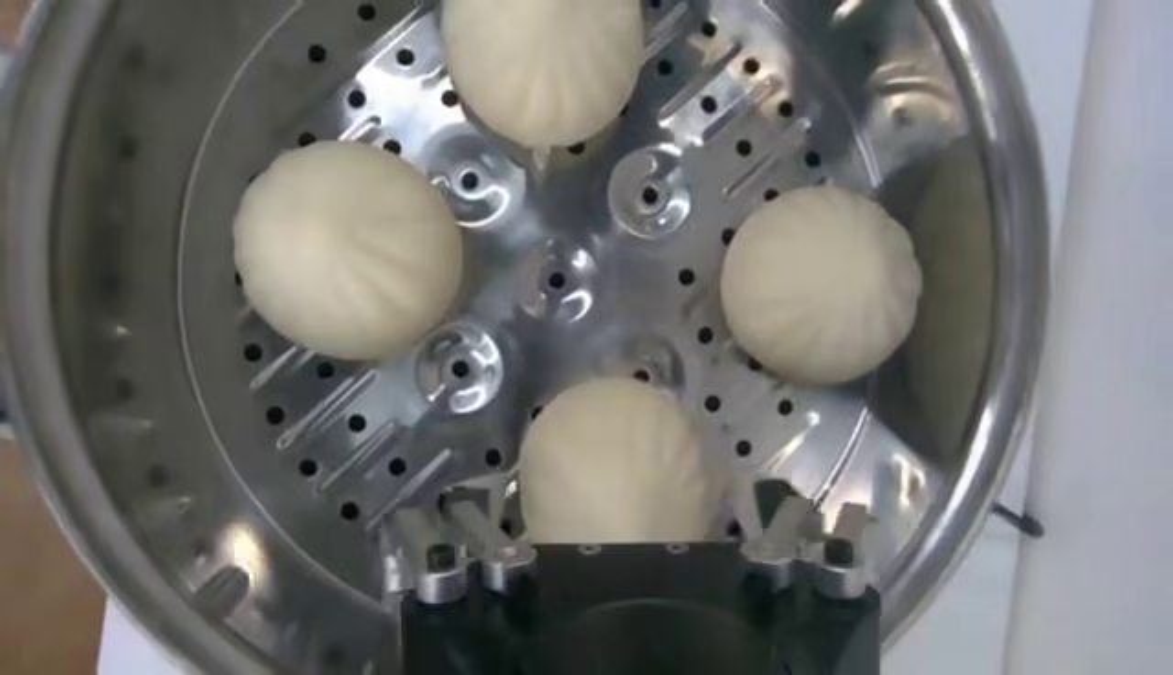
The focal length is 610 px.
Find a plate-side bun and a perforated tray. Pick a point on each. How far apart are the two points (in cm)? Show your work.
Plate-side bun: at (614, 468), depth ≈ 21.3 cm
Perforated tray: at (552, 285), depth ≈ 23.5 cm
Offset in the image plane ≈ 7.0 cm
Depth offset = 23.5 − 21.3 = 2.2 cm
Straight-line distance = √(offset in the image plane² + depth offset²) = √(7.0² + 2.2²) = 7.3 cm
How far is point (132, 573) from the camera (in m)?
0.16
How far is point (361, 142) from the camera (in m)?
0.23
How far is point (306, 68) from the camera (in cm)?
22.8
